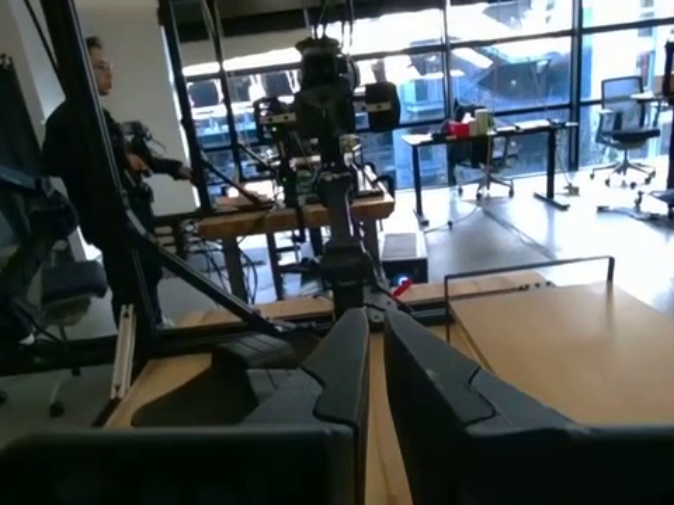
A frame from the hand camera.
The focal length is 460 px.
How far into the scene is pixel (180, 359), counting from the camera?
0.78 m

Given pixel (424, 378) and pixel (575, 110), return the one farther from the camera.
pixel (575, 110)

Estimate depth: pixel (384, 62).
4.13 m

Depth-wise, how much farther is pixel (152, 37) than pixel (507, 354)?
2.68 m

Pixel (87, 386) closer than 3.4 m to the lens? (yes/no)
yes

